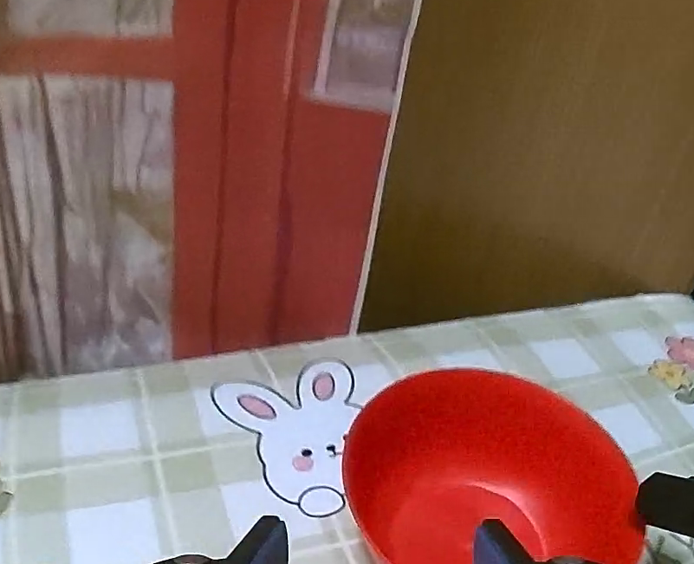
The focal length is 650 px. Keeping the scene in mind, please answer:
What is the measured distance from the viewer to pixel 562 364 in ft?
1.178

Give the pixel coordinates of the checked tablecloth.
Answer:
(111, 461)

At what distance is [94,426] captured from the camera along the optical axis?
0.908 ft

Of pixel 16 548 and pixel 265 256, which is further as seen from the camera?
pixel 265 256

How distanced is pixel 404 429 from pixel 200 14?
0.607 feet

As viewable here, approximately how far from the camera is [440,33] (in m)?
0.305

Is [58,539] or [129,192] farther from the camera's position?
[129,192]

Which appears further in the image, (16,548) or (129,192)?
(129,192)

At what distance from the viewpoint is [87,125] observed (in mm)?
253

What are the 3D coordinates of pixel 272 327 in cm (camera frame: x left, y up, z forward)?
(4.0, -2.4, 35.1)

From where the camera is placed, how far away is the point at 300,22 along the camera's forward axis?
26.2cm

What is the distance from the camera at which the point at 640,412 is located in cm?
32.7

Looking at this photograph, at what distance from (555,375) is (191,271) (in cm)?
20.2

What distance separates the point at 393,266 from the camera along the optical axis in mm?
380

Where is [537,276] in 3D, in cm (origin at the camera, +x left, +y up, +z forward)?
(-12.5, 0.5, 42.5)

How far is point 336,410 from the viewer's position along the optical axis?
30.3 cm

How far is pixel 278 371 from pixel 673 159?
28.7 cm

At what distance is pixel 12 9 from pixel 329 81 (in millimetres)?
139
